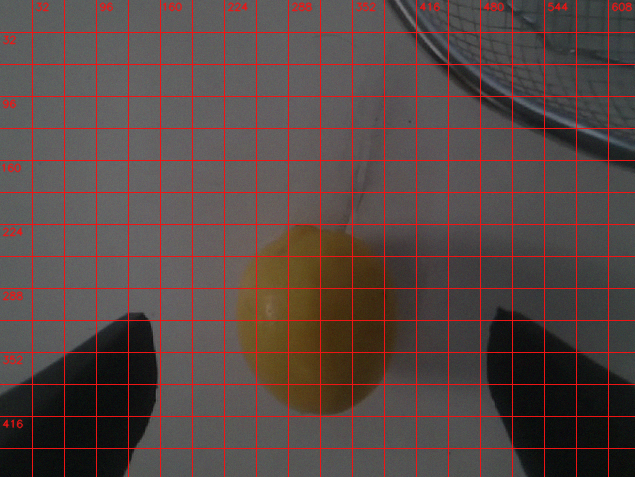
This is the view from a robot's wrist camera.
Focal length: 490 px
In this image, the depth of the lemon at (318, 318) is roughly 14.9 centimeters.
